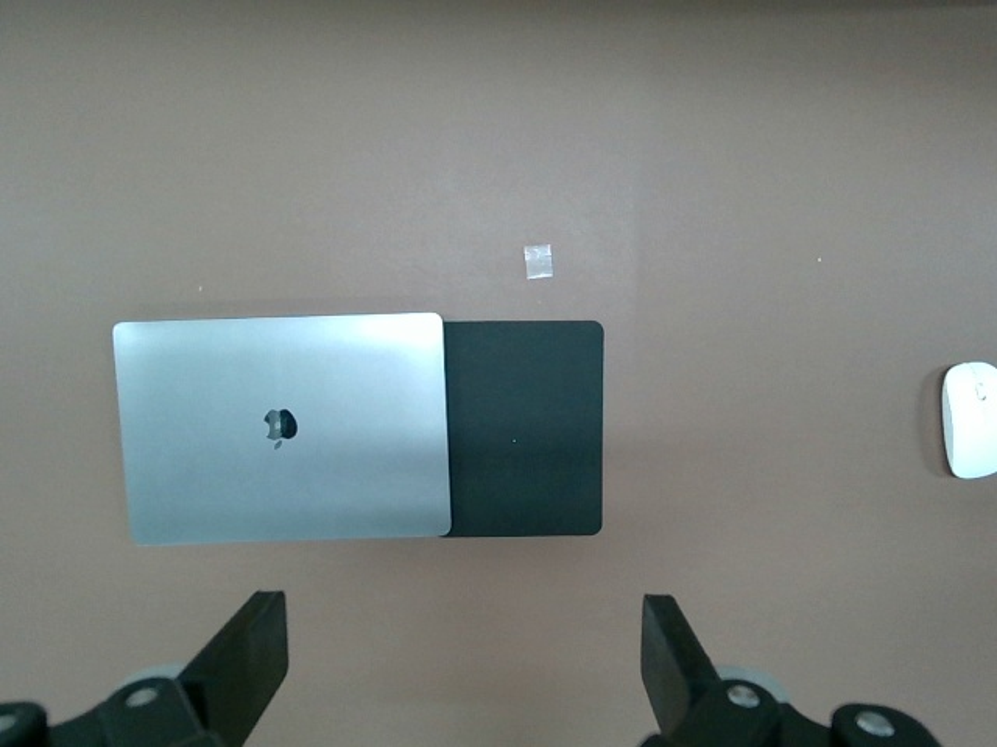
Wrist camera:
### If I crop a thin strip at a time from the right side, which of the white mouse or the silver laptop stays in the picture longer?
the silver laptop

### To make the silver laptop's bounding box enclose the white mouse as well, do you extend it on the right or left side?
right

